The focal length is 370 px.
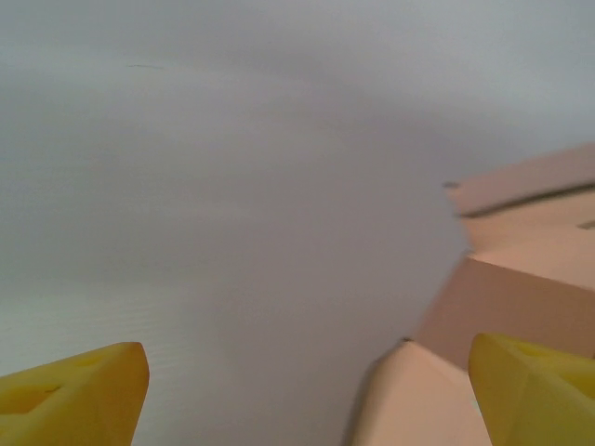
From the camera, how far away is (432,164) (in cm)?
26.9

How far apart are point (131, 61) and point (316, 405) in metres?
0.21

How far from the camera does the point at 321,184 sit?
22.6 cm

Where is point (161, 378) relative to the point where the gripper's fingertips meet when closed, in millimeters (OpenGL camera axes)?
(-65, -39, -77)

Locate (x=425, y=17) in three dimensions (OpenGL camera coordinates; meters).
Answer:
(0.107, 0.169, -0.297)

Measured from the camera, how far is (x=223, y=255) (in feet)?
0.63

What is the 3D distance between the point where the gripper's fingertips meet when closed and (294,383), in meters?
0.12

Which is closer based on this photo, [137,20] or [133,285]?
[133,285]

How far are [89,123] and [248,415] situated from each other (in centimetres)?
16.6

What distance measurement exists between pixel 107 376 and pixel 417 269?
0.681 ft

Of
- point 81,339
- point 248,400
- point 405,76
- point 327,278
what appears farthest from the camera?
point 405,76

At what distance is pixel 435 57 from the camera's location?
29.3cm

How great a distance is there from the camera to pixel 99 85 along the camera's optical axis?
18.4 centimetres

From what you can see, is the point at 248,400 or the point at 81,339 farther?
the point at 248,400

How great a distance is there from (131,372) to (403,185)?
21.2 centimetres

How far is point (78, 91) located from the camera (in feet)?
0.59

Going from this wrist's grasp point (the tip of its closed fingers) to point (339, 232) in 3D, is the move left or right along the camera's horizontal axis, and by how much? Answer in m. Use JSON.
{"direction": "right", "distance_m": 0.026}

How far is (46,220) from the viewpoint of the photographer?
163 mm

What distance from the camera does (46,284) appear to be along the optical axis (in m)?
0.16

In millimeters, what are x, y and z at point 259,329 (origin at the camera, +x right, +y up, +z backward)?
(-19, -56, -194)

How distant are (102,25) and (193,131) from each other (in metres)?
0.07

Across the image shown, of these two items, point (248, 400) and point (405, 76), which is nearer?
point (248, 400)

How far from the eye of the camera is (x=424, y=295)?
24.3 cm

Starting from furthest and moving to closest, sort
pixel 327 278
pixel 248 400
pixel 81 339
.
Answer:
pixel 327 278
pixel 248 400
pixel 81 339

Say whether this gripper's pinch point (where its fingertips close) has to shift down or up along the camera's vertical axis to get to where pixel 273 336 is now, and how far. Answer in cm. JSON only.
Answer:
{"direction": "down", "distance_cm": 2.7}

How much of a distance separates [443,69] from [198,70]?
0.658 ft

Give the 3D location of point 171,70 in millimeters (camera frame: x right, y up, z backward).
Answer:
(-68, 85, -201)
